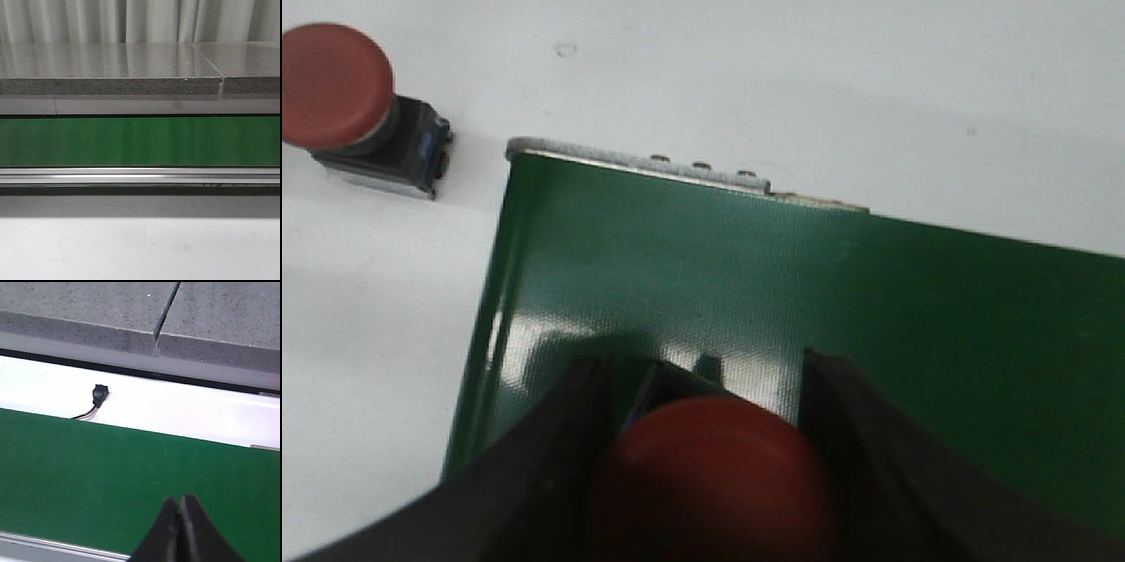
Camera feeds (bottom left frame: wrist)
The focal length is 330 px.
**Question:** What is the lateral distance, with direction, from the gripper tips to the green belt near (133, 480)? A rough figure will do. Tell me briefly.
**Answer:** Should be 51 mm to the left.

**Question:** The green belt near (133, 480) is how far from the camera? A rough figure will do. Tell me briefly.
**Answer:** I'd say 346 mm.

